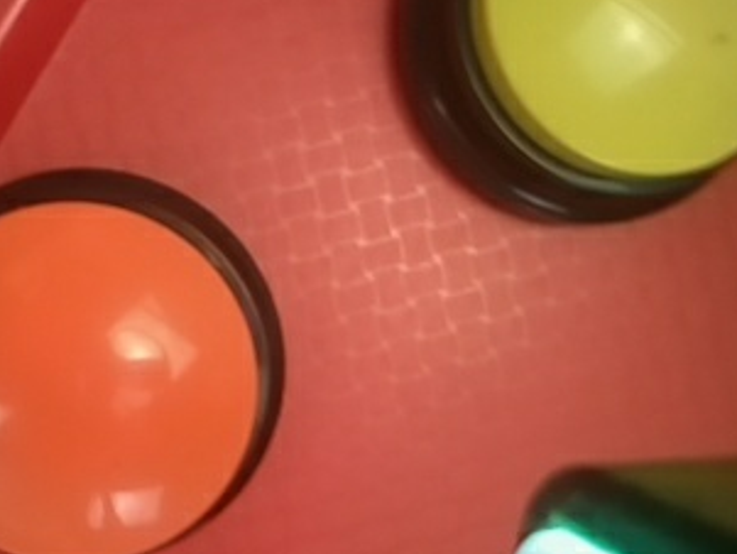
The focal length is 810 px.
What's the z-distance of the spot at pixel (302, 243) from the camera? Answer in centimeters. About 18.4 cm.
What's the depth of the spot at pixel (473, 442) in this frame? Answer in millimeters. Depth: 195 mm.
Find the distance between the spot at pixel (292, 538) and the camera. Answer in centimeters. Roughly 18.6 cm.
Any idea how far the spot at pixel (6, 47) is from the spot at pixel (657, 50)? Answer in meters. roughly 0.127 m
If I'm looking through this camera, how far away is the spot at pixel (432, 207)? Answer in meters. 0.191 m from the camera.
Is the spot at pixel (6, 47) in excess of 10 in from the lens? No.
